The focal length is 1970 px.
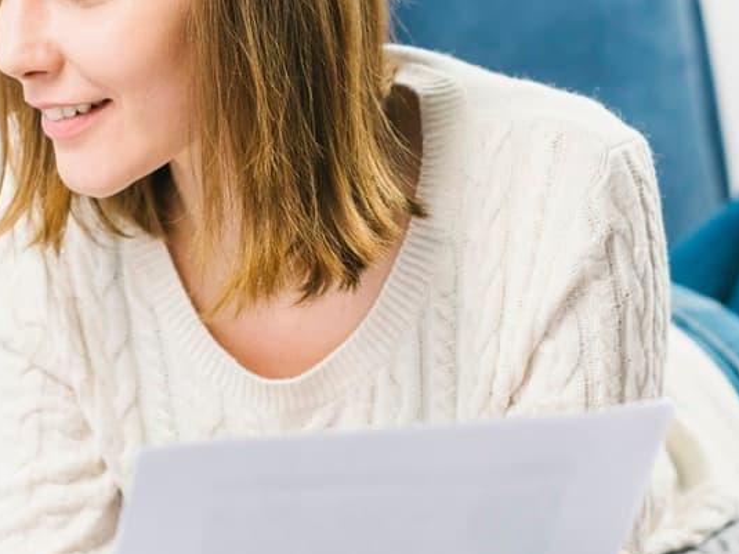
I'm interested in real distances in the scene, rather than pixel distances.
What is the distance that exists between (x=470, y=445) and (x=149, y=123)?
1.34ft

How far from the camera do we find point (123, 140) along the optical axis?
3.62ft

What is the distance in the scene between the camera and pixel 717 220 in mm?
2034

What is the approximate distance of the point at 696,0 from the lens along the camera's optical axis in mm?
2599

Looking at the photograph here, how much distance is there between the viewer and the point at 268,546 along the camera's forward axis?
79 centimetres

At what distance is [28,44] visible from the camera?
3.50 feet

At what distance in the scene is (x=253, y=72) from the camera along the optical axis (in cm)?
111

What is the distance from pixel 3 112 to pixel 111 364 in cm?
17

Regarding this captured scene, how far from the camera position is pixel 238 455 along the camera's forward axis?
28.8 inches

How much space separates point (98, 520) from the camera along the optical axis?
1.21m

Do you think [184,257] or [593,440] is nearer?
[593,440]

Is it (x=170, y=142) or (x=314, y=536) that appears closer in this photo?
(x=314, y=536)

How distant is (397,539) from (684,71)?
166 cm

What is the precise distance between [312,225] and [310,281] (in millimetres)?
45

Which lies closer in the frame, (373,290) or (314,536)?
(314,536)

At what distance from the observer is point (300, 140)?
1141mm

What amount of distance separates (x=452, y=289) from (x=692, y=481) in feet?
1.51

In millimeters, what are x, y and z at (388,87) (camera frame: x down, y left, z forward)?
(-116, -12, 1210)

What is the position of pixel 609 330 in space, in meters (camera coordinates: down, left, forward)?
(0.03, -0.13, 1.11)

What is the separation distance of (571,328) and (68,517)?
33 centimetres

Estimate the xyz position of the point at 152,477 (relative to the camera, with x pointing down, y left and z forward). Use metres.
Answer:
(0.07, 0.08, 0.72)
